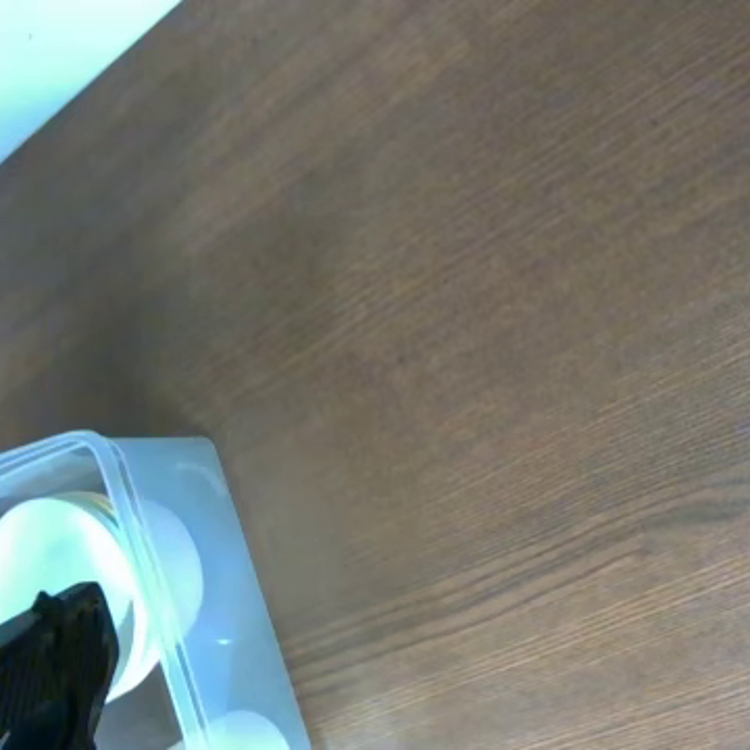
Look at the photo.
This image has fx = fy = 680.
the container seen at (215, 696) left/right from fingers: left 11 centimetres
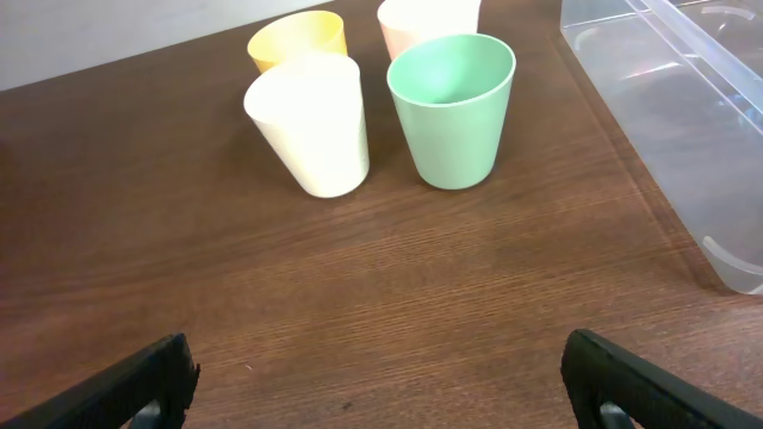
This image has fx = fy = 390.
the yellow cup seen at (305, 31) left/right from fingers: left 7 centimetres
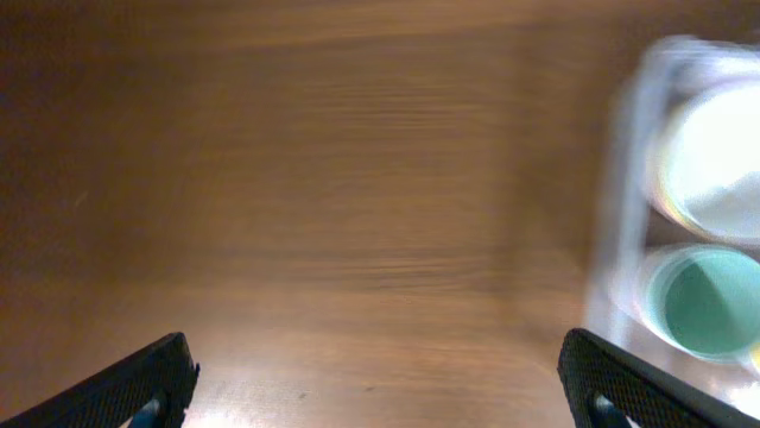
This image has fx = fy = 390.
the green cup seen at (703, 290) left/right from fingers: right 24 centimetres
